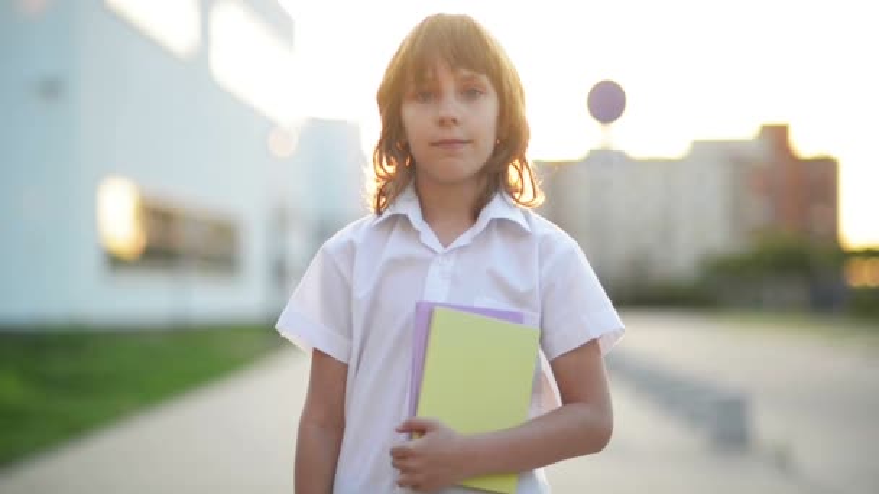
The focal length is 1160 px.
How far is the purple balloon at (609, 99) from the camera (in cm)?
894.5
